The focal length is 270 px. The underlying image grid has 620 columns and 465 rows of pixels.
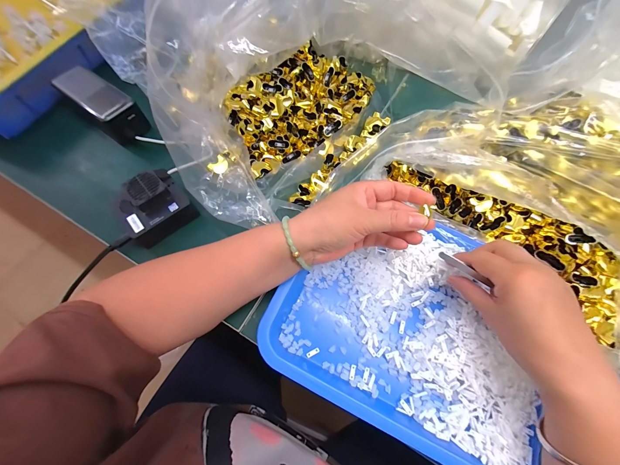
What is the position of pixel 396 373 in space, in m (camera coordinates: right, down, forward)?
(0.090, 0.147, 0.281)

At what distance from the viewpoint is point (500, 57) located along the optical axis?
1.327 ft

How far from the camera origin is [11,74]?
38.0 centimetres

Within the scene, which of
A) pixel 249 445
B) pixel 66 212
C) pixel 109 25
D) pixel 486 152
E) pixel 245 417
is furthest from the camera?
pixel 66 212

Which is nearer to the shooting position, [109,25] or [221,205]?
[221,205]

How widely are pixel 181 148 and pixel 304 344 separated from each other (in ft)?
0.894

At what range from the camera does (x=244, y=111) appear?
371mm

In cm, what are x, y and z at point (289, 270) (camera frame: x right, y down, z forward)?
(-2.1, 3.9, 27.2)

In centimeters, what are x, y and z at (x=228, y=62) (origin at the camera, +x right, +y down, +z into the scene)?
(-9.4, -19.7, 31.1)

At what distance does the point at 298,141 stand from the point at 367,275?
8.00 inches

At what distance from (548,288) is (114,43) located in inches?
24.42

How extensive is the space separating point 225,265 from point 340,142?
0.834 feet

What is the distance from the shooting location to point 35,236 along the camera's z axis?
3.998ft

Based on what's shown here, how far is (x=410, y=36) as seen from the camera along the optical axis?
1.410 ft

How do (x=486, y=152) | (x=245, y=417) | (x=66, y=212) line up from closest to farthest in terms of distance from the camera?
(x=245, y=417)
(x=486, y=152)
(x=66, y=212)

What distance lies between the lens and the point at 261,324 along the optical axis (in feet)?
0.904

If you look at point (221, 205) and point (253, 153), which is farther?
point (253, 153)

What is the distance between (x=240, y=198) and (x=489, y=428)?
344mm

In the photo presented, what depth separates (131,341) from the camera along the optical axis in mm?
243

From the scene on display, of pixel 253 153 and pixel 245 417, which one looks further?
pixel 253 153

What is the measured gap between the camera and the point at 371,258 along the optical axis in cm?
32.0

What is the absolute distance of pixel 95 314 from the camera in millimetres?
235

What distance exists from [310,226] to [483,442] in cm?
25.7
